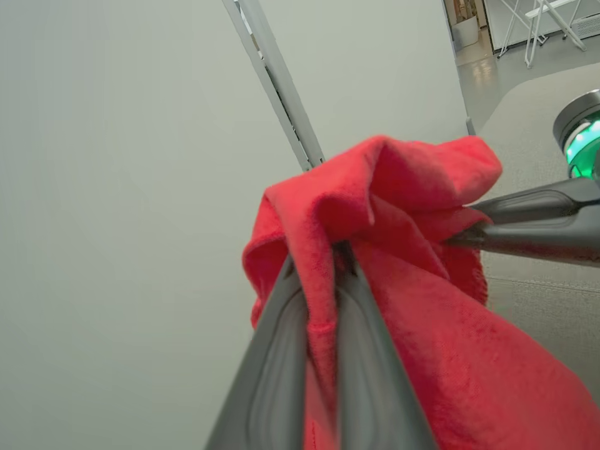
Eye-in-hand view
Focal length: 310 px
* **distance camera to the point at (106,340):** 19.9 in
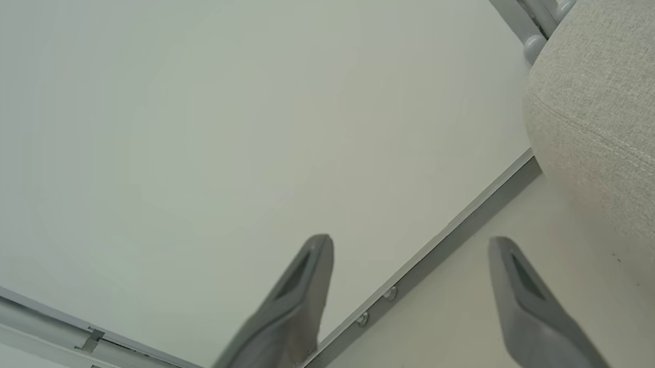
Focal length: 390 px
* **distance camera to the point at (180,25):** 26.5 in
